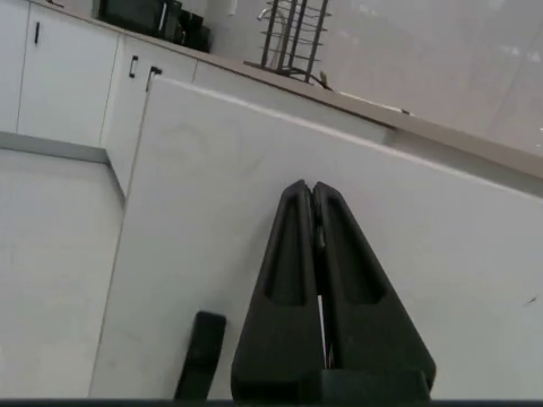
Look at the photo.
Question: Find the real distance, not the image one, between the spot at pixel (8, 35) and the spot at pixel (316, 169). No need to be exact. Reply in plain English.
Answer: The distance separating the spot at pixel (8, 35) and the spot at pixel (316, 169) is roughly 7 feet.

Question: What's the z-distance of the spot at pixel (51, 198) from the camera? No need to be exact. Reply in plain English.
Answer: Seen from the camera, the spot at pixel (51, 198) lies at a depth of 5 feet.

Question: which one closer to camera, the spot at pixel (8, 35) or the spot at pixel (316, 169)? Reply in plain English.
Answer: Comparing the spot at pixel (8, 35) and the spot at pixel (316, 169), the smaller distance from the camera belongs to the spot at pixel (316, 169).

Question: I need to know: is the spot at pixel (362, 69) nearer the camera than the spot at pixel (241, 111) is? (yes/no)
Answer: no

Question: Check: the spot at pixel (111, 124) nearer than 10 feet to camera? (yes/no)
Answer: yes

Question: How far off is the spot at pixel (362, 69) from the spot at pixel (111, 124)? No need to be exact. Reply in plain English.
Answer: The vector from the spot at pixel (111, 124) to the spot at pixel (362, 69) has a length of 4 feet.

